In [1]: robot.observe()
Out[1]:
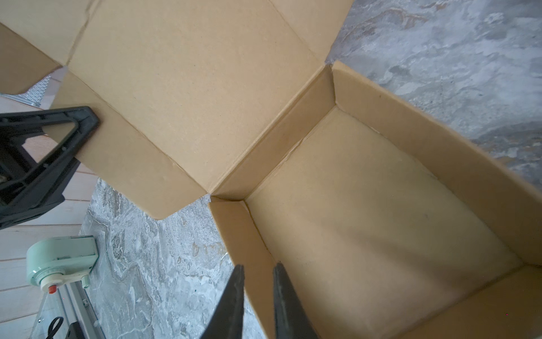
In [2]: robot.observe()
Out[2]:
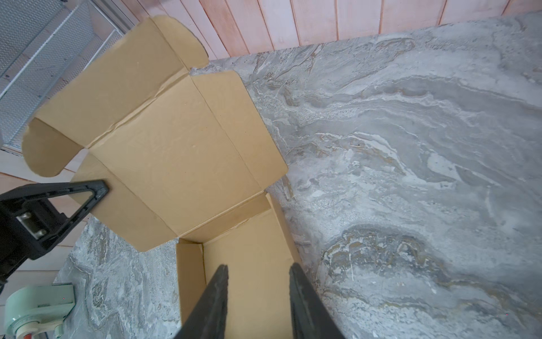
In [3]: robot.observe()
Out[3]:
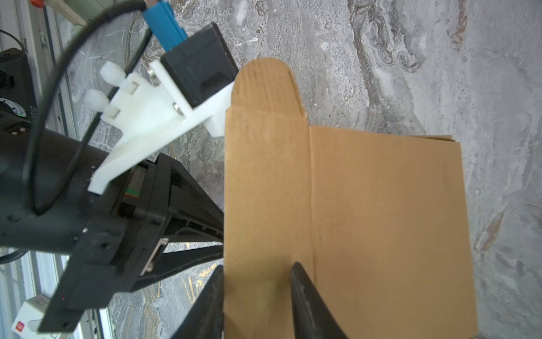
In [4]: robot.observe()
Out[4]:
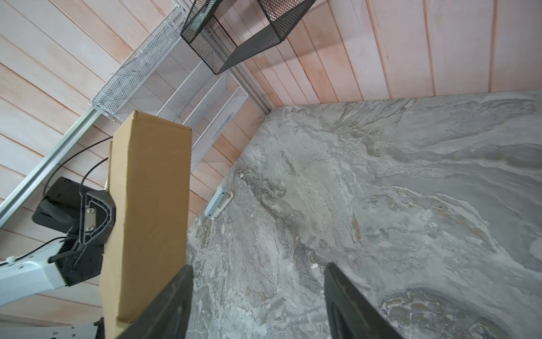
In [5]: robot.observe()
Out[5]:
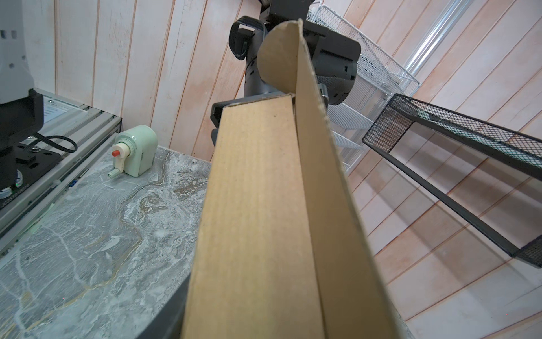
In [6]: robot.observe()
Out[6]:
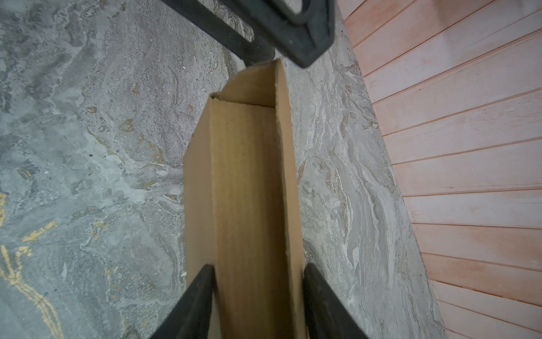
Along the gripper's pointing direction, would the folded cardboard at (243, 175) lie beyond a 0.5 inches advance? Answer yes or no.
Yes

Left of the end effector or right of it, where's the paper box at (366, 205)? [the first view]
right

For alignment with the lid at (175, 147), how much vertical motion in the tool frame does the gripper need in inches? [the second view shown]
0.6 up

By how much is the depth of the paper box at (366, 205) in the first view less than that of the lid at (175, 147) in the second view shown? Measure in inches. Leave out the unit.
2.0

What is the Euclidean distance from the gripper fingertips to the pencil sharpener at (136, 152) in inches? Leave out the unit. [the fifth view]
14.9

